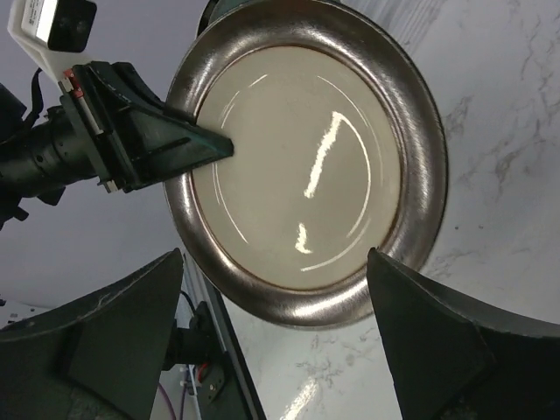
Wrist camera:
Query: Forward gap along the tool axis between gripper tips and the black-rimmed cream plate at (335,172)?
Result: 8.4 cm
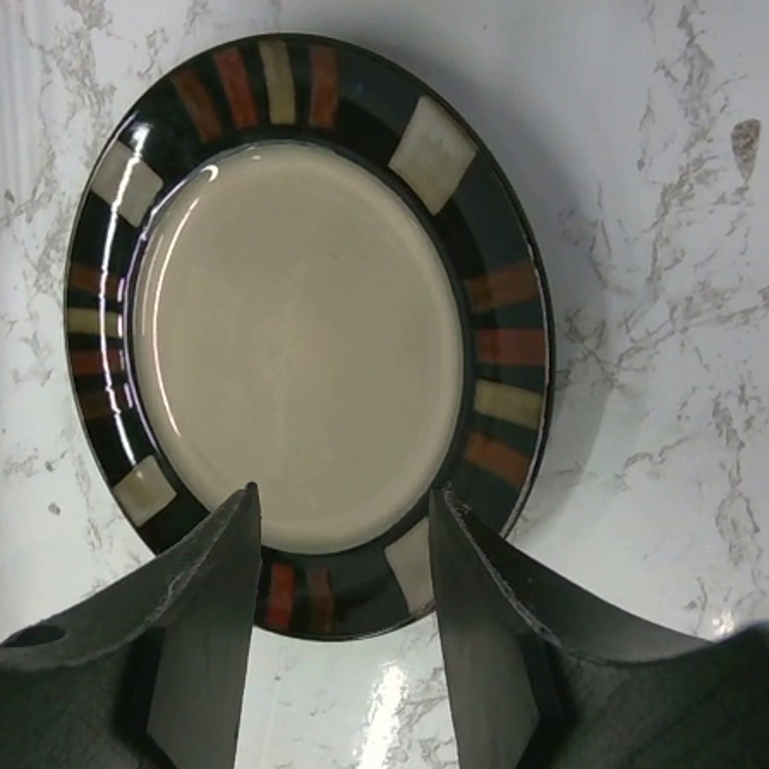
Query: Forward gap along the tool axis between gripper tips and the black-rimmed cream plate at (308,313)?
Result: 11.5 cm
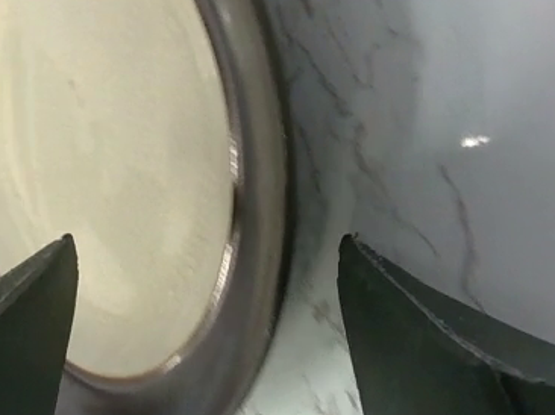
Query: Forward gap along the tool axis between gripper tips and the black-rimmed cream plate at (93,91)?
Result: 7.1 cm
